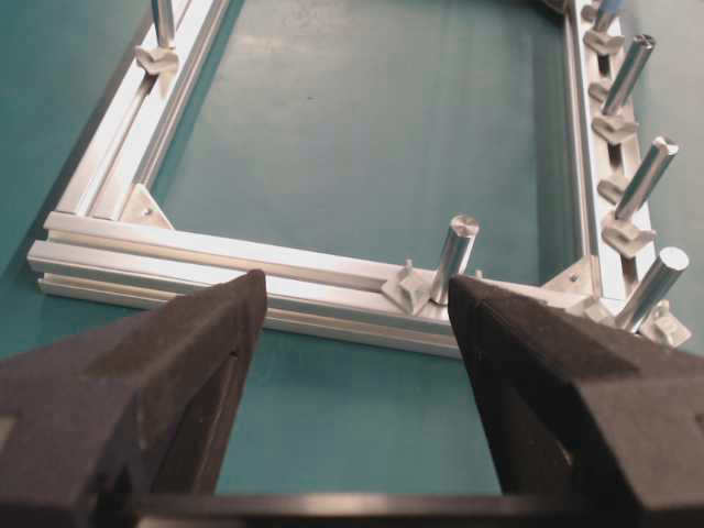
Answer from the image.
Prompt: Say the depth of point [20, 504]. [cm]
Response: Maybe 7.2 cm.

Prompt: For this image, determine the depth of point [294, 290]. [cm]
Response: I'd estimate 33.5 cm.

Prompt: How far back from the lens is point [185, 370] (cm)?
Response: The camera is 10.1 cm from point [185, 370].

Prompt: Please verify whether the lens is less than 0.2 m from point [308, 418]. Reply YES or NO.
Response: NO.

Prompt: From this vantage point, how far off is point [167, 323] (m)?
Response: It's about 0.112 m away.

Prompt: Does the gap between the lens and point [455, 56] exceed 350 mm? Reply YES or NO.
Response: YES.

